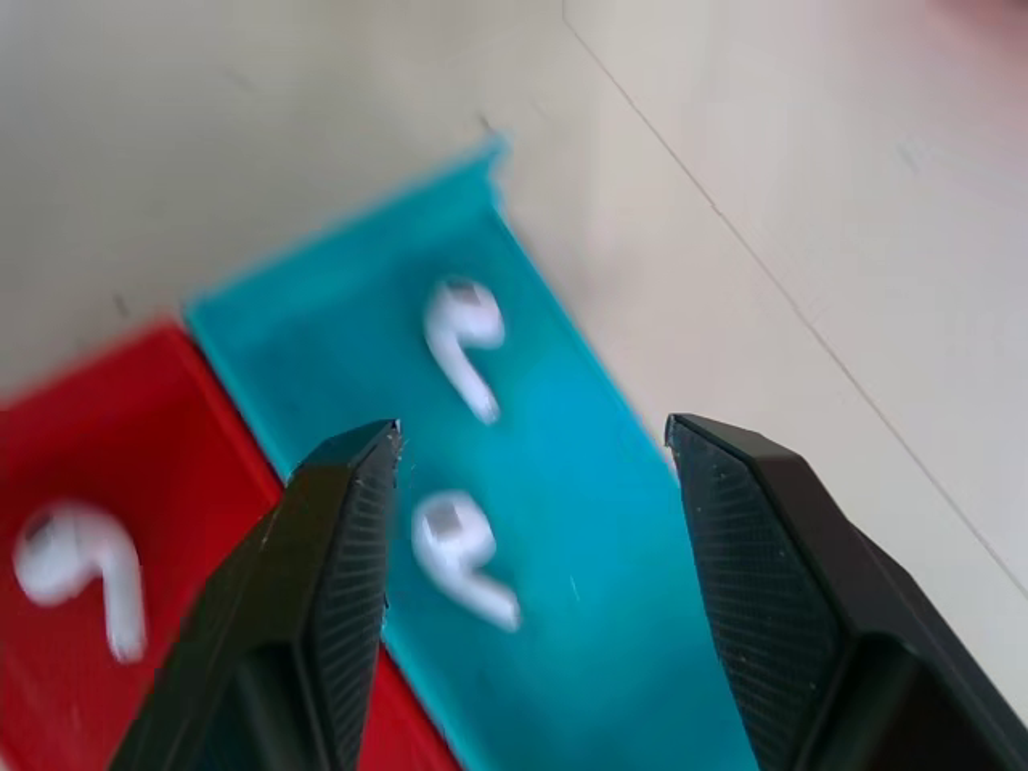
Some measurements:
Question: Can u tell how long the earbud at [455, 542] is
A: 12.3 cm
B: 3.3 cm
C: 1.7 cm
D: 6.4 cm
Answer: B: 3.3 cm

Question: Need depth of the earbud at [455, 542] from the camera.
A: 55.5 cm
B: 30.2 cm
C: 16.4 cm
Answer: C: 16.4 cm

Question: Measure the width of the earbud at [455, 542] from the image.
Answer: 1.6 cm.

